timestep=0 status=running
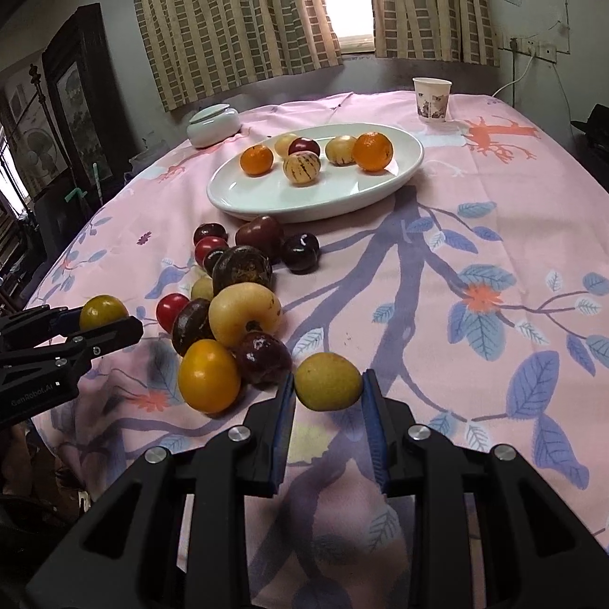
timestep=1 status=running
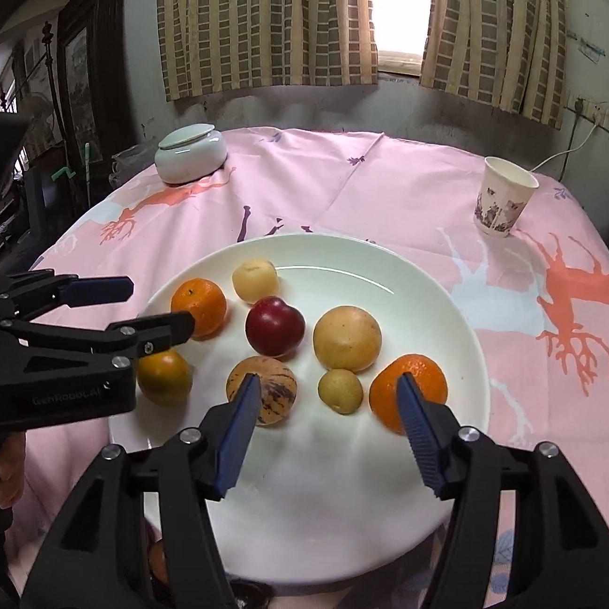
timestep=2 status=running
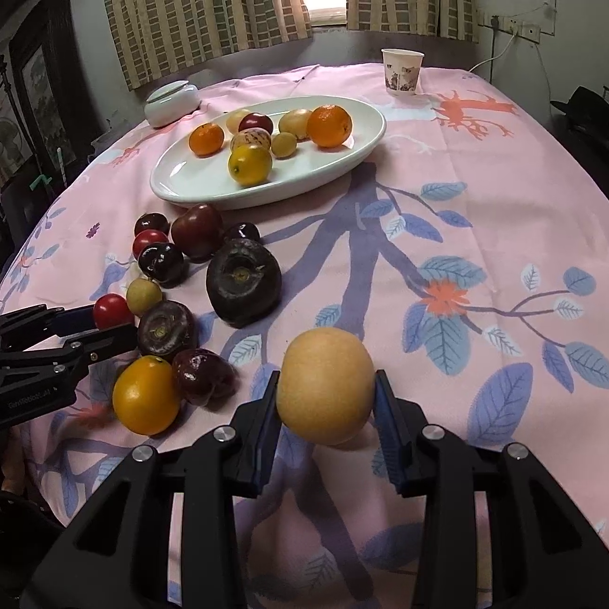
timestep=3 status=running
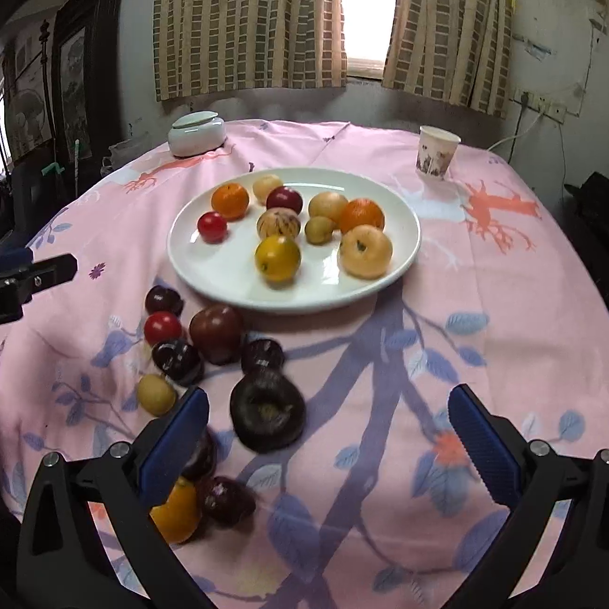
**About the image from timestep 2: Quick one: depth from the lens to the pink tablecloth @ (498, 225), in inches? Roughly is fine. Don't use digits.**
seven inches

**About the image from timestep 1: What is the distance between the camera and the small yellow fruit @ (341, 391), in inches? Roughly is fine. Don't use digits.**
six inches

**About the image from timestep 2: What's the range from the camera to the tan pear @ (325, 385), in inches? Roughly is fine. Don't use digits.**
four inches

